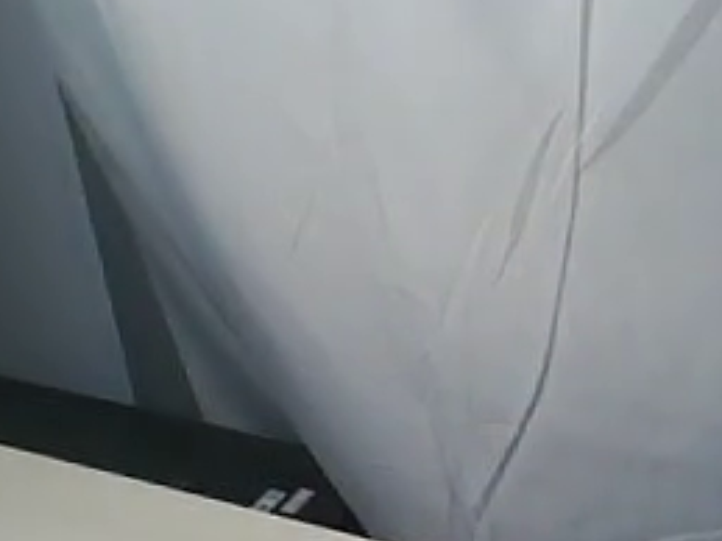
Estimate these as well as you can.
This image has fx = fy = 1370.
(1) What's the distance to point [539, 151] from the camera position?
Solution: 0.753 m
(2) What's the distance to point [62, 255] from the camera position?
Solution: 1.283 m
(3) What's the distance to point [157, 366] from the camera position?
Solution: 1.271 m
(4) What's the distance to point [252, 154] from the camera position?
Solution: 0.884 m
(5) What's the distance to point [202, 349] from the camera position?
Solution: 1.172 m
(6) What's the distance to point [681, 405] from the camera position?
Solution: 0.766 m
